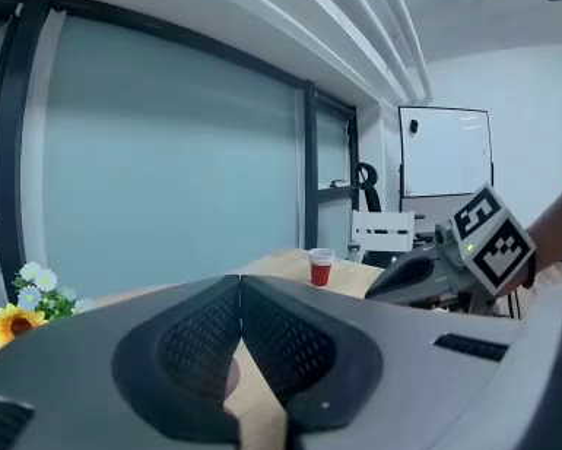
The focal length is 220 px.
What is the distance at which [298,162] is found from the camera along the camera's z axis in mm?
1557

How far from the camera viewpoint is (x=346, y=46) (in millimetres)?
1201

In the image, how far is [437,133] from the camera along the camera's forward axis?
6.052ft

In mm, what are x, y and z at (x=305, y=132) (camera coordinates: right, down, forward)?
(196, -664, 1505)

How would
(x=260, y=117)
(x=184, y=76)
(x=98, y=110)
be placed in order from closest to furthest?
(x=98, y=110)
(x=184, y=76)
(x=260, y=117)

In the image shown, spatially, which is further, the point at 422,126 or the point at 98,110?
the point at 422,126

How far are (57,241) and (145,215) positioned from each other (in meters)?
0.361

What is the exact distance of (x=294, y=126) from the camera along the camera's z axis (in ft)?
4.811

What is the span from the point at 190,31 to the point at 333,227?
6.294ft

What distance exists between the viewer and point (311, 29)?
96.1 cm

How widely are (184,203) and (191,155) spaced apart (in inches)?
9.04

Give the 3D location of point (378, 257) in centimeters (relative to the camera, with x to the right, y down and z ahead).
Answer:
(68.3, 24.6, 155.3)

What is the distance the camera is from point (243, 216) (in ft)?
4.046

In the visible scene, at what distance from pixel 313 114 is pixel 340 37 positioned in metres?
0.578

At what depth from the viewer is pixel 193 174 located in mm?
947

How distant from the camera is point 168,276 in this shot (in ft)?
3.117

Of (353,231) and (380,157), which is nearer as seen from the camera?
(353,231)

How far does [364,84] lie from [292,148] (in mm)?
925

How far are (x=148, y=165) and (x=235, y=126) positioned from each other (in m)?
0.528

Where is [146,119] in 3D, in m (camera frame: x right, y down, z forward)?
(-0.552, -0.418, 0.719)

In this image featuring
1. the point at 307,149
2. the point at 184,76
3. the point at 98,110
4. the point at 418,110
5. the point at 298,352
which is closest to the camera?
the point at 298,352

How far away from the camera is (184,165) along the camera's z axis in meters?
0.903

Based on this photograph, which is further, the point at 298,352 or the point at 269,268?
the point at 269,268
